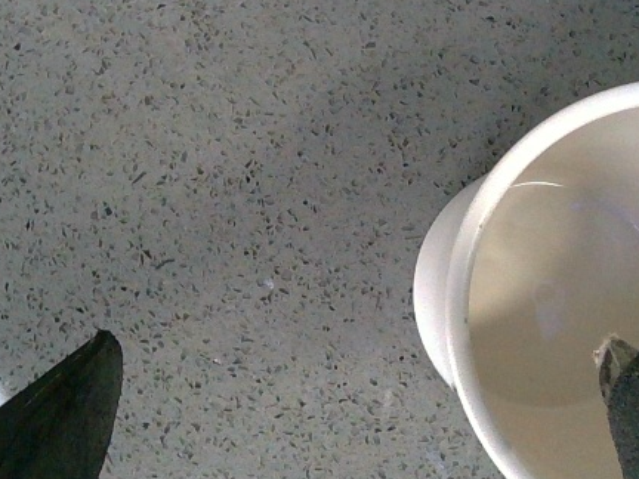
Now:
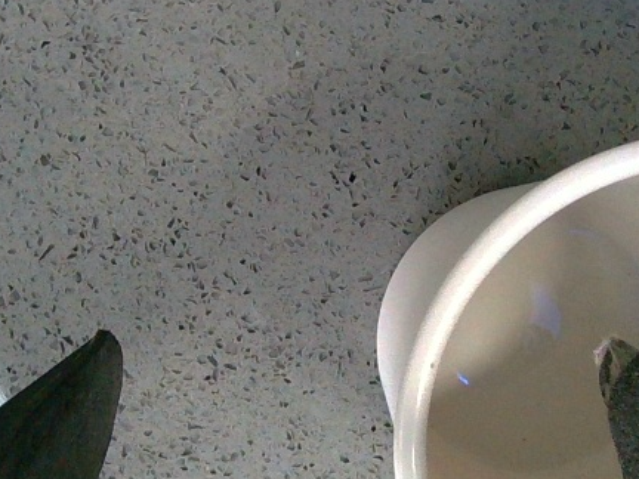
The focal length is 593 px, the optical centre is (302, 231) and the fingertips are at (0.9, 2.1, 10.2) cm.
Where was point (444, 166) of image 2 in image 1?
[484, 141]
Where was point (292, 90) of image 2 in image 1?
[362, 65]
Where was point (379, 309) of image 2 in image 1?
[417, 256]
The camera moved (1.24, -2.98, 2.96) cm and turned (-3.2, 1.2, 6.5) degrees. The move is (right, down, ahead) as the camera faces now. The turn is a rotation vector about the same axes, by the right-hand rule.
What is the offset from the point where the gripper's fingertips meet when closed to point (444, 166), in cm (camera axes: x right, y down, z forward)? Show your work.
In image 1: (484, 141)
Lens distortion: small
Corrected for the turn = (484, 141) rotated by (3.2, -1.2, -6.5) degrees = (459, 88)
Shift in y = 88 - 166 = -78 px
Pixels from centre = 88 - 231 = -143 px
Depth = (focal length * move down - pixels from centre * move ahead) / shift = (593 * (-2.98) - (-143) * 2.96) / (-78) = (-1767.14 - (-423.28)) / (-78) = -1343.86 / (-78) = 17.2 cm
Right of the camera = (x - centre x) * depth / focal length = (444 - 302) * 17.2 / 593 = 4.1 cm
Down from the camera = (y - centre y) * depth / focal length = (166 - 231) * 17.2 / 593 = -1.9 cm
From the fingertips = (right, down, depth) - fingertips = (4.1, -1.9, 17.2) - (0.9, 2.1, 10.2) = (3.2, -4.0, 7.0) cm
Would the fingertips close on that exact spot? no
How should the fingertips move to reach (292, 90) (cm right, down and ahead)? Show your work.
In image 1: (362, 65)
Lens distortion: small
Corrected for the turn = (362, 65) rotated by (3.2, -1.2, -6.5) degrees = (329, 24)
Shift in y = 24 - 90 = -66 px
Pixels from centre = 24 - 231 = -207 px
Depth = (focal length * move down - pixels from centre * move ahead) / shift = (593 * (-2.98) - (-207) * 2.96) / (-66) = (-1767.14 - (-612.72)) / (-66) = -1154.42 / (-66) = 17.5 cm
Right of the camera = (x - centre x) * depth / focal length = (292 - 302) * 17.5 / 593 = -0.3 cm
Down from the camera = (y - centre y) * depth / focal length = (90 - 231) * 17.5 / 593 = -4.2 cm
From the fingertips = (right, down, depth) - fingertips = (-0.3, -4.2, 17.5) - (0.9, 2.1, 10.2) = (-1.2, -6.3, 7.3) cm
Would the fingertips close on that exact spot? no
